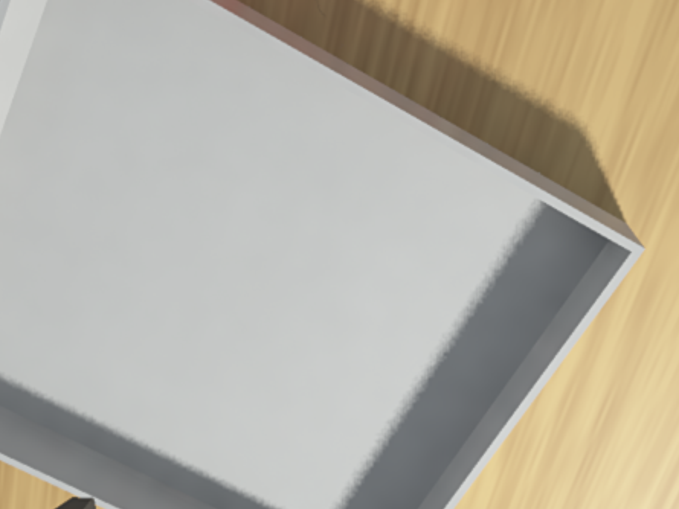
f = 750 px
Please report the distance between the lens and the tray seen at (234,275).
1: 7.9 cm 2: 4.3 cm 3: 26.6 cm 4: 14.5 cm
3
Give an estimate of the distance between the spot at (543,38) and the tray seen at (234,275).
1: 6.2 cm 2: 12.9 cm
2
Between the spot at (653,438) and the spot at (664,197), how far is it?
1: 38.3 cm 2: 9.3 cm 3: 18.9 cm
2
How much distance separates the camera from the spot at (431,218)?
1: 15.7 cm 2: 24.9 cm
2
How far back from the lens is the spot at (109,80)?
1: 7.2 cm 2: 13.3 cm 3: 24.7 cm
3
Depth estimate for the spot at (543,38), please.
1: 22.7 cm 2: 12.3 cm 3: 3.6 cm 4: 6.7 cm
1
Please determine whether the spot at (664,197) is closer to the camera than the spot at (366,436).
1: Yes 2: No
1
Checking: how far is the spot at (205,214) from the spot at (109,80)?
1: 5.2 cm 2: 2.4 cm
1
